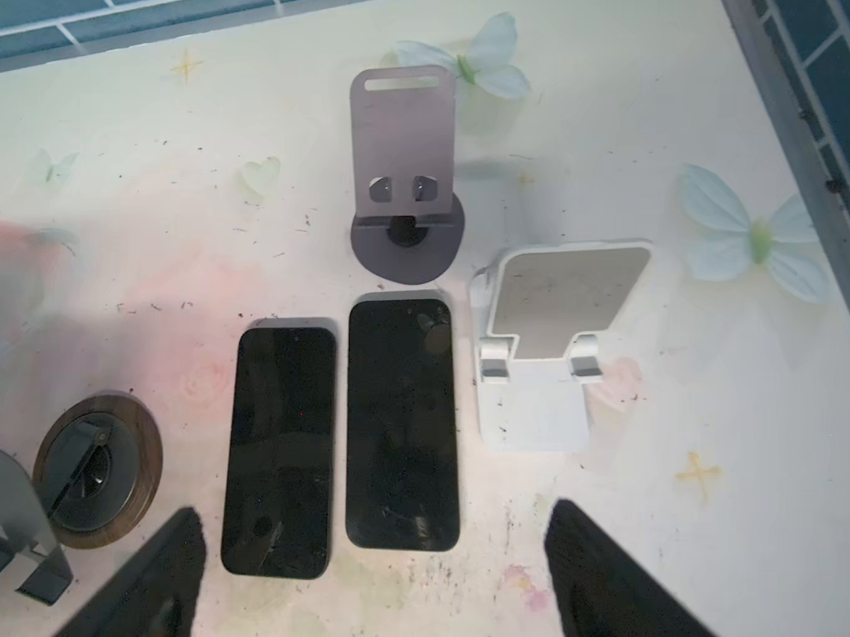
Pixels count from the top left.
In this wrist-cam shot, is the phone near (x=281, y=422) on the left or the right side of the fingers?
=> Left.
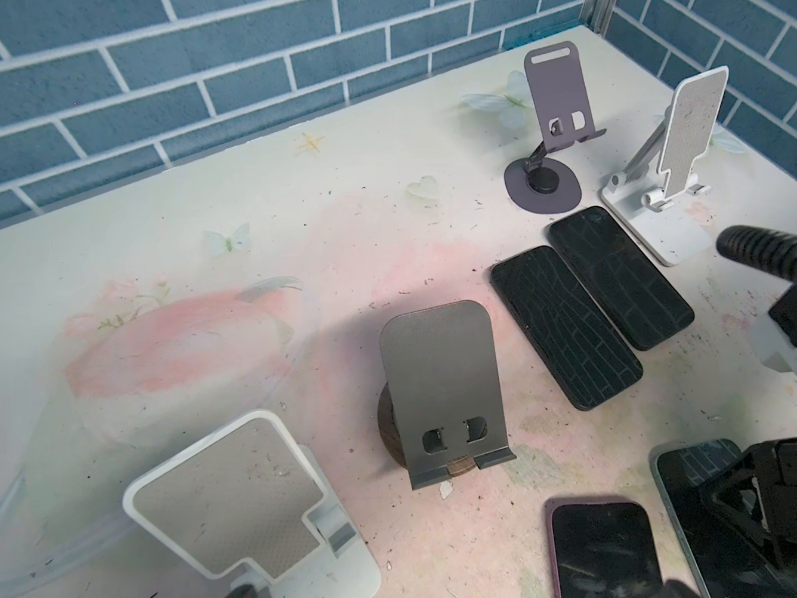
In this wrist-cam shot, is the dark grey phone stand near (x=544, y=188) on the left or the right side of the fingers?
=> Right.
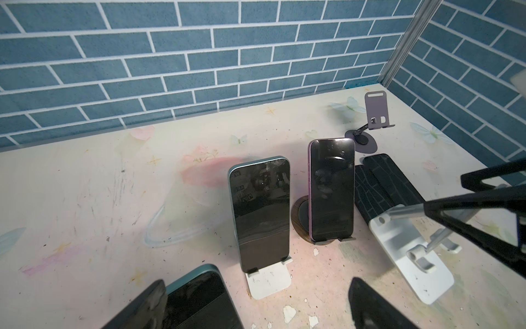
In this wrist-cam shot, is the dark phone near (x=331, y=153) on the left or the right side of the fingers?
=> Right.
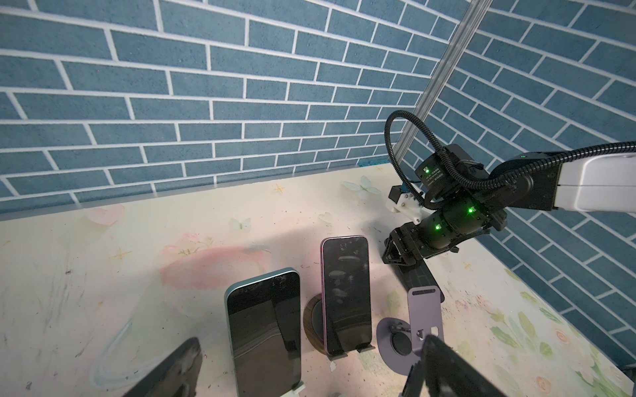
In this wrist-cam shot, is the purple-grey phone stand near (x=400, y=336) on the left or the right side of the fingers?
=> Right.
